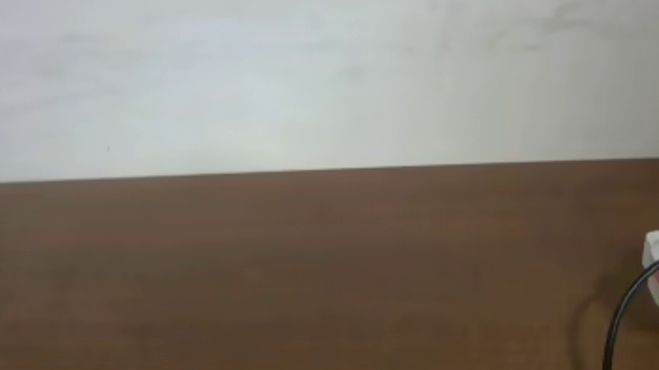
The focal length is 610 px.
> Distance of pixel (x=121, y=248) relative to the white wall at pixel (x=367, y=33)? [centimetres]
29.0 cm
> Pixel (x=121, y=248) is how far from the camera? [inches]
21.1 in
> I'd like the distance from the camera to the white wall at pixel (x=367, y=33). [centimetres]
58.0 cm
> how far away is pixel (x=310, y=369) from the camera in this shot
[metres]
0.364 m
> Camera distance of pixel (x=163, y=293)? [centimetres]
46.2 cm
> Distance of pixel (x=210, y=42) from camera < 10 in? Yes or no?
no
